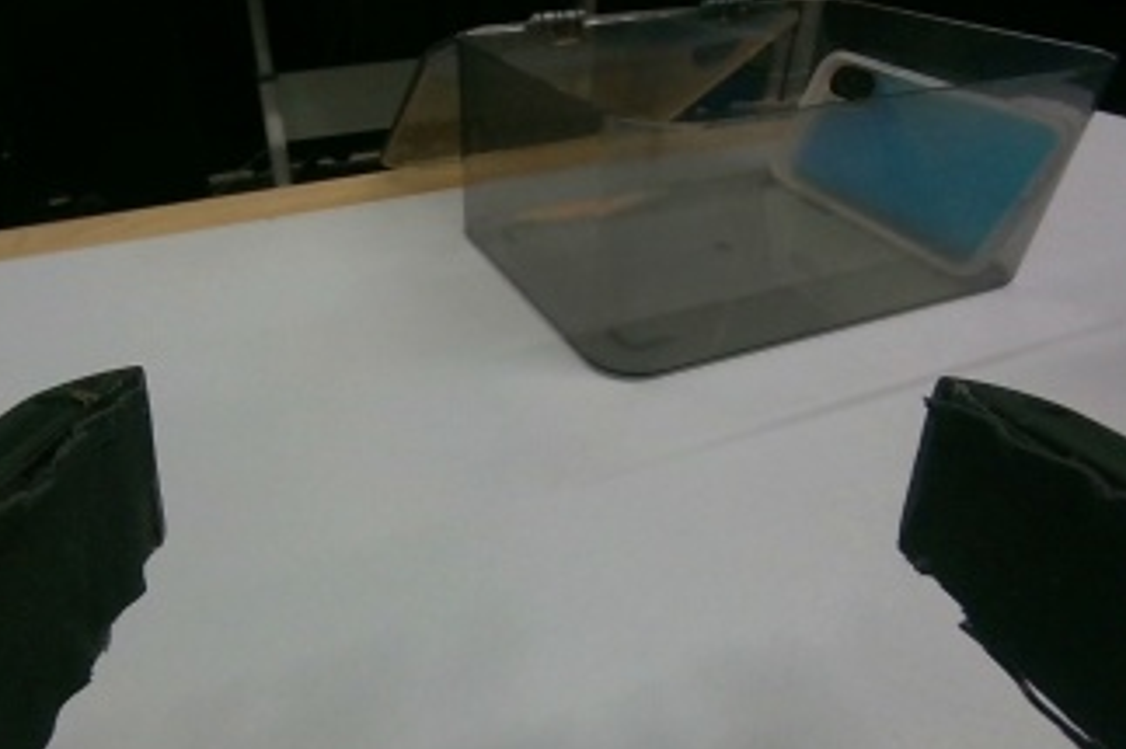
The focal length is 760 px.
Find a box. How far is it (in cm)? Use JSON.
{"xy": [772, 182], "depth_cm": 25.4}
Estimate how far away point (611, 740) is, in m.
0.173
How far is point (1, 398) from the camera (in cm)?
28.4
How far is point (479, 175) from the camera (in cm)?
35.4
